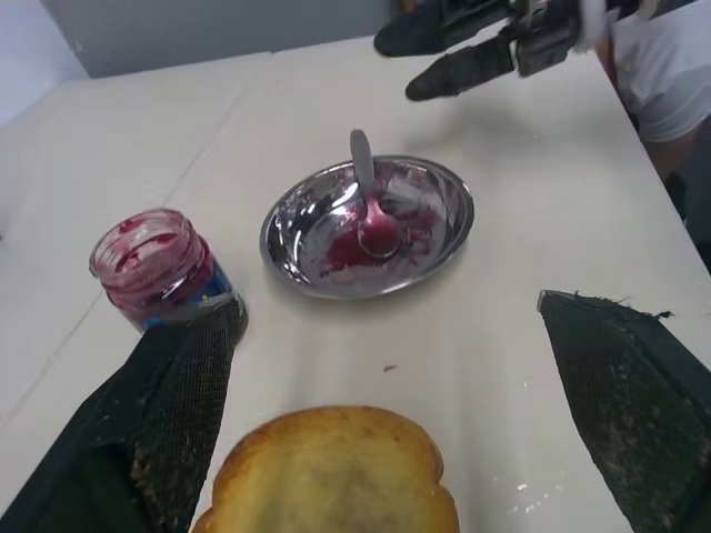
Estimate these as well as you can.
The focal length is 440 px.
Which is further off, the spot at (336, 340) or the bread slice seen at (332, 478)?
the spot at (336, 340)
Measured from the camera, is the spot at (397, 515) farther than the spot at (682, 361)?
yes
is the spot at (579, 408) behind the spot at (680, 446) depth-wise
yes
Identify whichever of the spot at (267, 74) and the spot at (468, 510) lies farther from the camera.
the spot at (267, 74)
